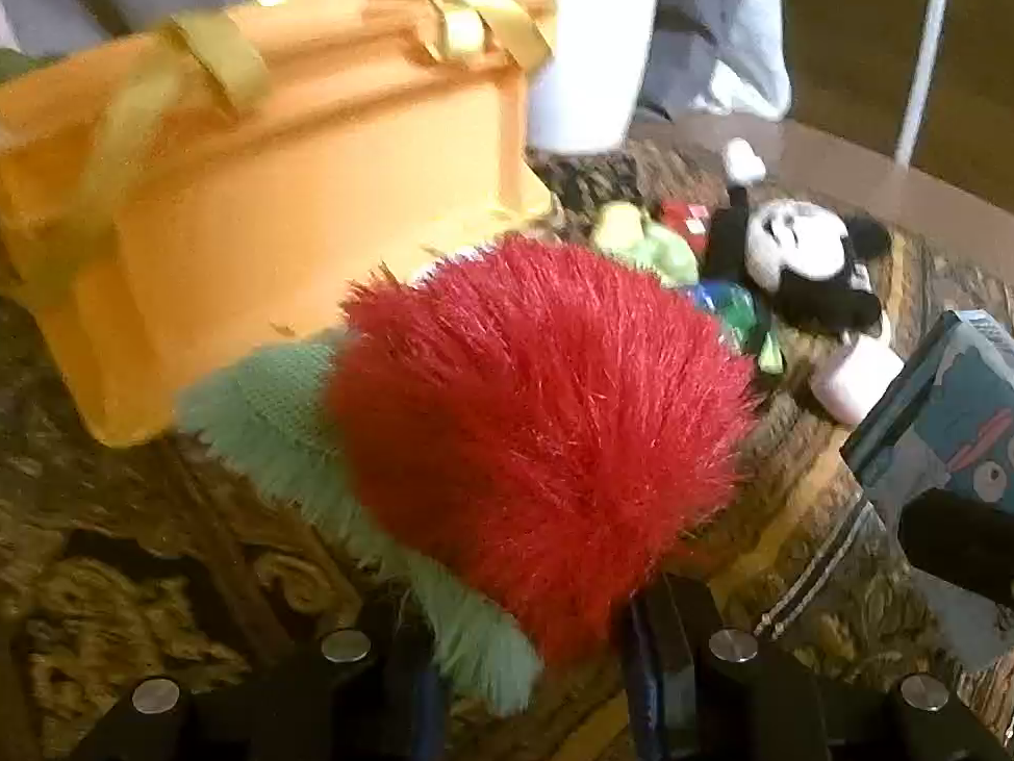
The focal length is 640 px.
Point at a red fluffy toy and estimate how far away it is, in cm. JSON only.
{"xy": [546, 427], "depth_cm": 8.4}
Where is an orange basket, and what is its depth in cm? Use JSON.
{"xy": [275, 219], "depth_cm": 25.3}
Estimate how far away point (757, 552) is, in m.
0.213
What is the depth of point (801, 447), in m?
0.254
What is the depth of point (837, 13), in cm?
53.6
